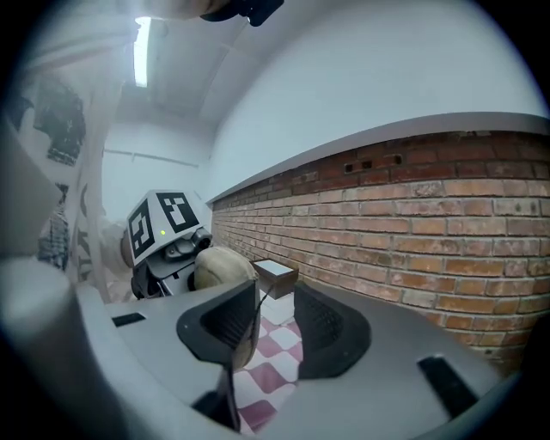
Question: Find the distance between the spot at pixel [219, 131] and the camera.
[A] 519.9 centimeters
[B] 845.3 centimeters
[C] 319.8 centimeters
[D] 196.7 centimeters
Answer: D

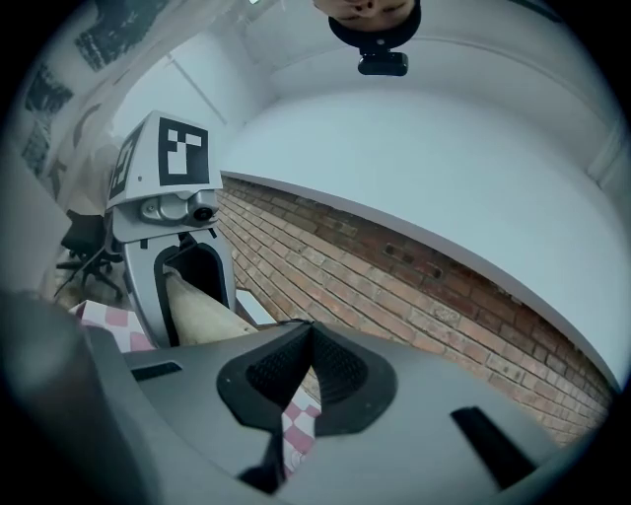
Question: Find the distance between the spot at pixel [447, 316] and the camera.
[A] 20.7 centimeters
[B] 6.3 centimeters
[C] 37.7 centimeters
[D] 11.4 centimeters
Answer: C

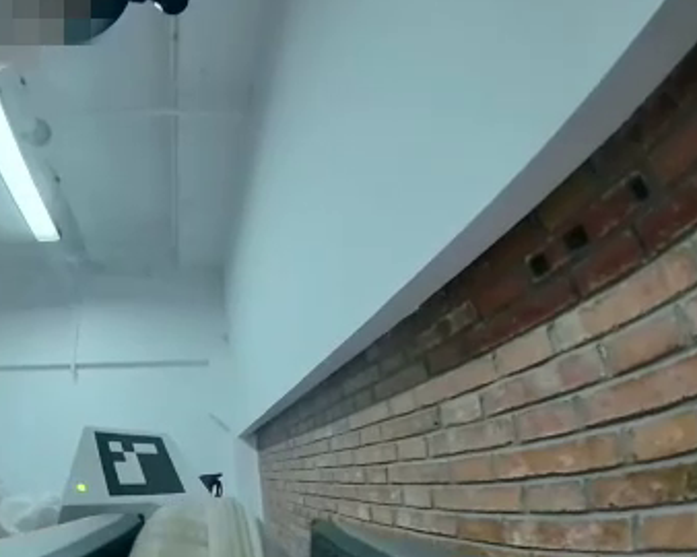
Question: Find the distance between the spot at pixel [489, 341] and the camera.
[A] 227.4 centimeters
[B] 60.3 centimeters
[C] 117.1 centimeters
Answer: B

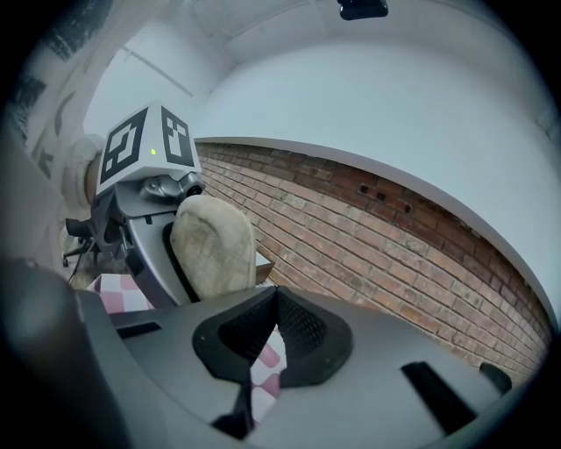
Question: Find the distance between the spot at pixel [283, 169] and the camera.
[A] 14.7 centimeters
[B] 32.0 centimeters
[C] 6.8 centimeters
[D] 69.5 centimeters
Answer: D

